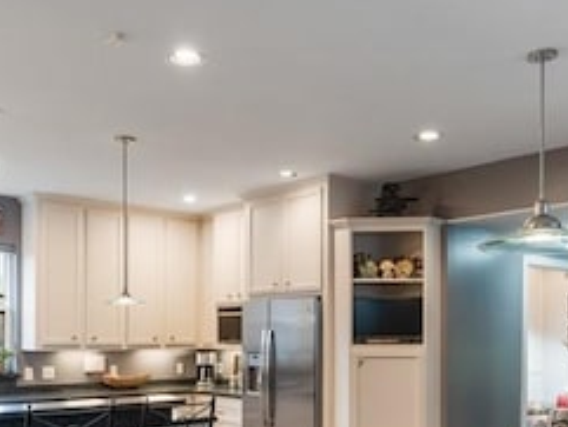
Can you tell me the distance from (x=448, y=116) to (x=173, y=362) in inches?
164

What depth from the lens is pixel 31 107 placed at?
13.0ft

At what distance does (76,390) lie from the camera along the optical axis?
6.33 meters

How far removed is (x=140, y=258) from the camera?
6.82 metres

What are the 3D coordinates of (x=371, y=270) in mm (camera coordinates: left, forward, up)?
(-675, 5563, -464)

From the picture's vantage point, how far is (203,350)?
23.5 ft

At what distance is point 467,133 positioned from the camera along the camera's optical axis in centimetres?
457

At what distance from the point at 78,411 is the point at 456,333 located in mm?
3072

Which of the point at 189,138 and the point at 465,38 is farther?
the point at 189,138

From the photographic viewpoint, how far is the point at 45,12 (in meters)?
2.88

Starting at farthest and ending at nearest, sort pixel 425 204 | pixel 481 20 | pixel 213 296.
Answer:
pixel 213 296 → pixel 425 204 → pixel 481 20

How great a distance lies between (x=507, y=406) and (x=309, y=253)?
219cm

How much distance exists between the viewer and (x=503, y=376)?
19.5 feet

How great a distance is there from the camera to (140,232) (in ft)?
22.5

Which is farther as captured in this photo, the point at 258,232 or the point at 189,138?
the point at 258,232

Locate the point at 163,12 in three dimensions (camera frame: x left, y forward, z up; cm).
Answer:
(47, 290, 76)

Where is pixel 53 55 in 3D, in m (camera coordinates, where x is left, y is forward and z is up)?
(1.03, 3.29, 0.68)

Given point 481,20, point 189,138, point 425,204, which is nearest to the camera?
point 481,20

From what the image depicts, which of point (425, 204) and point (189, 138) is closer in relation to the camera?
point (189, 138)

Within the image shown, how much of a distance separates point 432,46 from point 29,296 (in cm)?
433

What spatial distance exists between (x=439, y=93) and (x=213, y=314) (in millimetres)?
3922

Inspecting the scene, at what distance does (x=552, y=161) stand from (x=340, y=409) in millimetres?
2327

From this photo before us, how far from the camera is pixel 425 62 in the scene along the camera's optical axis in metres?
3.43
